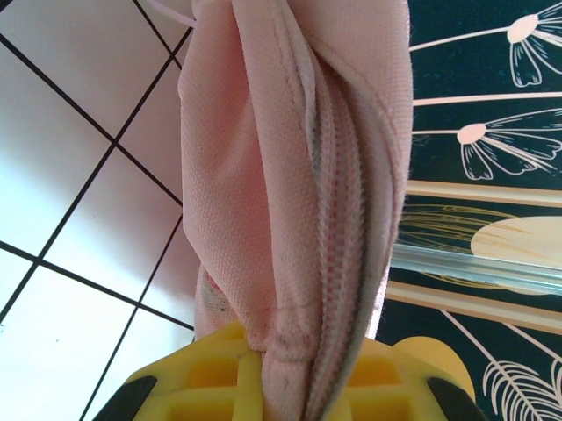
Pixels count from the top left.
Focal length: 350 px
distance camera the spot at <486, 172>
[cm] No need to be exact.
51 cm
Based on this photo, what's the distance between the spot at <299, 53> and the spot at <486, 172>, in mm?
540 mm
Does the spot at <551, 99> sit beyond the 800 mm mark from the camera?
no
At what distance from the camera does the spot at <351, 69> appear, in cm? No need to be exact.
7 cm
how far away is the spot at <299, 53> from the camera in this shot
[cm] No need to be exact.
7 cm
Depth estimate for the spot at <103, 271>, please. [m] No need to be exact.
0.27 m
